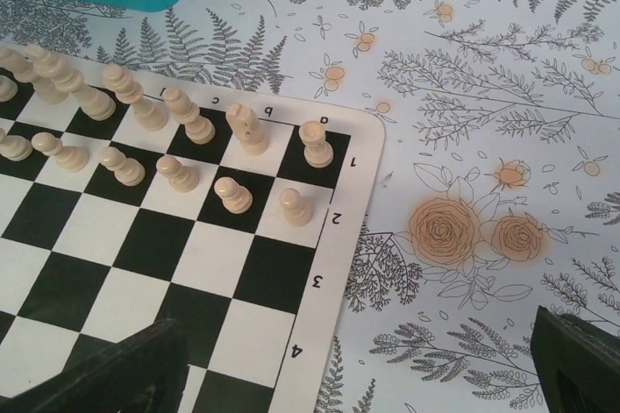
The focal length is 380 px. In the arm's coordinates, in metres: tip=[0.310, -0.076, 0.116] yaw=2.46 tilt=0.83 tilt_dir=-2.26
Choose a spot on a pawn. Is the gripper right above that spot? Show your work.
Pawn: pixel (72, 156)
Going straight down, the gripper lands at: (367, 350)
Gap right in the image: about -0.182 m
Gap up in the image: about 0.110 m
Image right, in the arm's axes = (cos(yaw), sin(yaw)) = (cos(2.46), sin(2.46)) = (-0.777, 0.630)
Image up, in the arm's axes = (-sin(yaw), cos(yaw)) = (-0.630, -0.777)
Move = gap right * image right + gap up * image up = -0.182 * (-0.777, 0.630) + 0.110 * (-0.630, -0.777) = (0.072, -0.200) m
New position = tip + move = (0.310, -0.076) + (0.072, -0.200) = (0.382, -0.276) m
Length of the move = sqrt(0.072^2 + (-0.200)^2) = 0.213 m
Lined up (within 0.02 m)? 0.213 >= 0.02, so no
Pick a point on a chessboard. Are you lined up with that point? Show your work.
Chessboard: pixel (113, 255)
Going straight down, the gripper lands at: (367, 350)
Gap right in the image: about -0.146 m
Gap up in the image: about 0.049 m
Image right, in the arm's axes = (cos(yaw), sin(yaw)) = (cos(2.46), sin(2.46)) = (-0.777, 0.630)
Image up, in the arm's axes = (-sin(yaw), cos(yaw)) = (-0.630, -0.777)
Move = gap right * image right + gap up * image up = -0.146 * (-0.777, 0.630) + 0.049 * (-0.630, -0.777) = (0.083, -0.130) m
New position = tip + move = (0.310, -0.076) + (0.083, -0.130) = (0.393, -0.206) m
Length of the move = sqrt(0.083^2 + (-0.130)^2) = 0.154 m
Lined up (within 0.02 m)? 0.154 >= 0.02, so no
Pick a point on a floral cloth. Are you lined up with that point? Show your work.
Floral cloth: pixel (531, 89)
Going straight down, the gripper lands at: (367, 350)
Gap right in the image: about 0.108 m
Gap up in the image: about 0.159 m
Image right, in the arm's axes = (cos(yaw), sin(yaw)) = (cos(2.46), sin(2.46)) = (-0.777, 0.630)
Image up, in the arm's axes = (-sin(yaw), cos(yaw)) = (-0.630, -0.777)
Move = gap right * image right + gap up * image up = 0.108 * (-0.777, 0.630) + 0.159 * (-0.630, -0.777) = (-0.184, -0.056) m
New position = tip + move = (0.310, -0.076) + (-0.184, -0.056) = (0.126, -0.132) m
Length of the move = sqrt((-0.184)^2 + (-0.056)^2) = 0.192 m
Lined up (within 0.02 m)? 0.192 >= 0.02, so no
